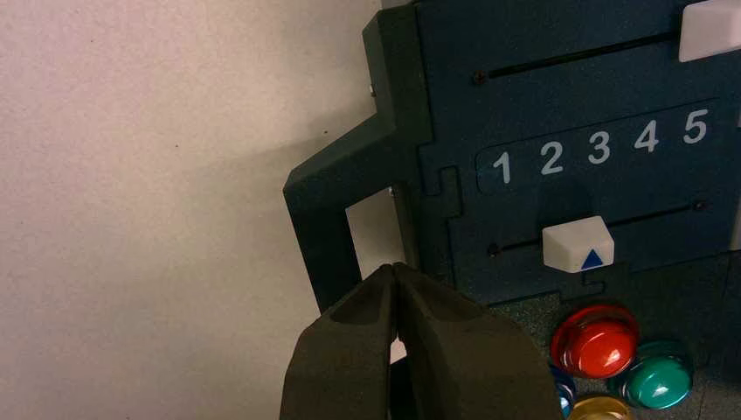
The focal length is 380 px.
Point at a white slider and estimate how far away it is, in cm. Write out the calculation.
Pixel: (577, 244)
Edge pixels: (571, 221), (583, 271)
Span in pixels = sqrt((583 - 571)^2 + (271 - 221)^2) = 51 px
Actual span: about 1.6 cm
Distance from the camera = focal length * actual span / span in pixels = 380 * 1.6 / 51 = 11.9 cm
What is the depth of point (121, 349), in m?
0.236
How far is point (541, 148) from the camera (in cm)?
11.3
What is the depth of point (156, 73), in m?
0.176
